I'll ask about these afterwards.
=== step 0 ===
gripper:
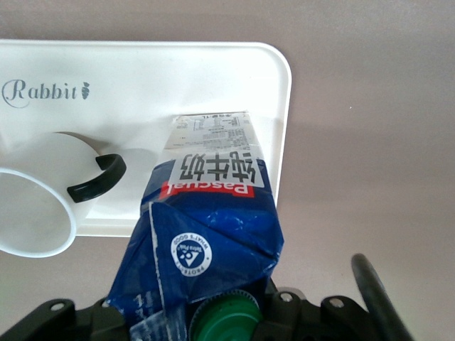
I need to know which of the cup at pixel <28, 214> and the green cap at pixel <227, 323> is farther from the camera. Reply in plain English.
The cup is further away.
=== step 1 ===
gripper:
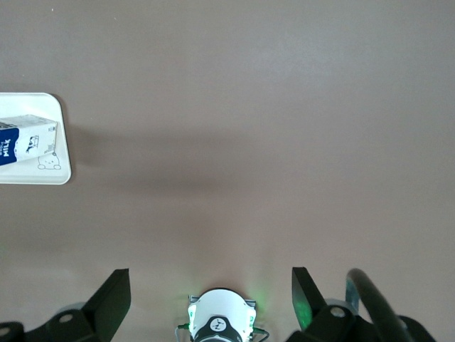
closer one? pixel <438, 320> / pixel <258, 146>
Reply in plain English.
Pixel <258, 146> is closest.
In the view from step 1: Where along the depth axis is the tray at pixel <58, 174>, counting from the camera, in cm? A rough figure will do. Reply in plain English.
Close to 68 centimeters.
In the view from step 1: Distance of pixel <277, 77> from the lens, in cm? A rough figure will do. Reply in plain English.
Close to 59 centimeters.
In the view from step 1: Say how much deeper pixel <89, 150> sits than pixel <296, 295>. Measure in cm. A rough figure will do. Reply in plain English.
By about 52 centimeters.
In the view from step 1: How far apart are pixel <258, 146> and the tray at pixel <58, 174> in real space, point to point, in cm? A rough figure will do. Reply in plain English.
Estimated: 50 centimeters.
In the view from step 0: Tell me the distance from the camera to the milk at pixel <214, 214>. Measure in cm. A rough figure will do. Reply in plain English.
Close to 11 centimeters.
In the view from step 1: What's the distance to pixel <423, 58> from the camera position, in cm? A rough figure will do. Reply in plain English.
Depth: 56 centimeters.
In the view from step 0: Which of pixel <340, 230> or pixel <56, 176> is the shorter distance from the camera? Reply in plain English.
The nearer one is pixel <56, 176>.
